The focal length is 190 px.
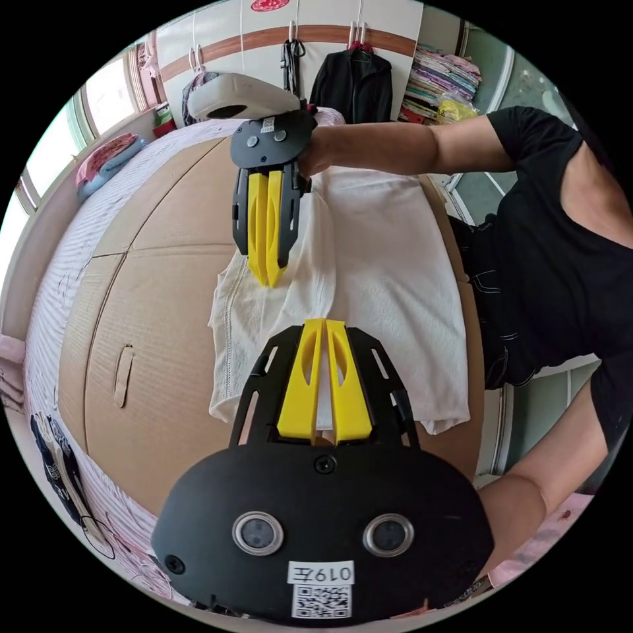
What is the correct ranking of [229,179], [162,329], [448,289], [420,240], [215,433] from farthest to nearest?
1. [229,179]
2. [420,240]
3. [448,289]
4. [162,329]
5. [215,433]

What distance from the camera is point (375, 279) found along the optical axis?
0.325m

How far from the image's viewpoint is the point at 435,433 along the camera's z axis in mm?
241

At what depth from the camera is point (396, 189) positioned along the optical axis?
0.438 meters

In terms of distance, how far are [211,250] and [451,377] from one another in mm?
543

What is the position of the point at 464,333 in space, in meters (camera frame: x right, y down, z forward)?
(0.281, 0.026, 0.296)

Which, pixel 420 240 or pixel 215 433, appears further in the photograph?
pixel 420 240

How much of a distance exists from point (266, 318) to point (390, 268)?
0.250 meters

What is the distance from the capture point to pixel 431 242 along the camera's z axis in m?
0.380

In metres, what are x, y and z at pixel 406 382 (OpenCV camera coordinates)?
(0.137, 0.098, 0.267)

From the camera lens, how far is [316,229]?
36.3cm

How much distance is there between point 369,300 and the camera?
1.023 ft

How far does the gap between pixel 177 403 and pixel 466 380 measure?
0.525 m

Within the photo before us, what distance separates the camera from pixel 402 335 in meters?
0.293

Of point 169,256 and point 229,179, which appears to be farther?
point 229,179

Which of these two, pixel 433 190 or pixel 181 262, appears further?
pixel 433 190

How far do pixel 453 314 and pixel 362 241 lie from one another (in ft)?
0.780

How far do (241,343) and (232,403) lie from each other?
0.317ft

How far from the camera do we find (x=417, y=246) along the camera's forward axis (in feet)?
1.218

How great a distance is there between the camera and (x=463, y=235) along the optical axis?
0.477 m

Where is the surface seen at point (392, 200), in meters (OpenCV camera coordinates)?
(0.197, -0.324, 0.421)

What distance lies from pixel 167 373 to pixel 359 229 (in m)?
0.483

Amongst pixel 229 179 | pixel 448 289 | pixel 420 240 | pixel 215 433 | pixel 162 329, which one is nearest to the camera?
pixel 215 433
